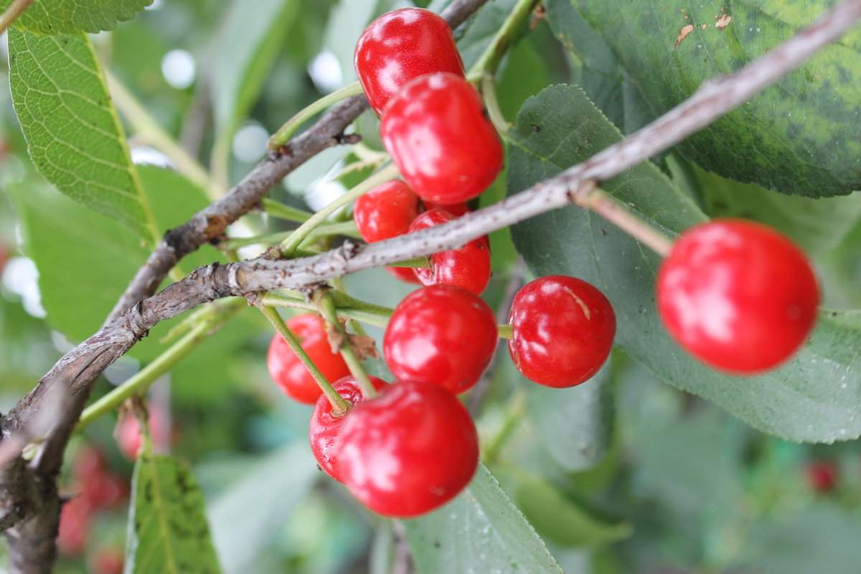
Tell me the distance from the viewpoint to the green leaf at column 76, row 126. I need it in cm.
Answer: 14.0
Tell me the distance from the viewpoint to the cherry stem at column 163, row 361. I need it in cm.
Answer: 14.7
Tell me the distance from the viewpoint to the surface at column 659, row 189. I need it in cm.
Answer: 11.2
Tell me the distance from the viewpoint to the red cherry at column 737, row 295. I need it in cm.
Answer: 8.0
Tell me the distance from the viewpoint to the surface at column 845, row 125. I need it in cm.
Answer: 11.1
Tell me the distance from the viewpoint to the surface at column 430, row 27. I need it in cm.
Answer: 11.3
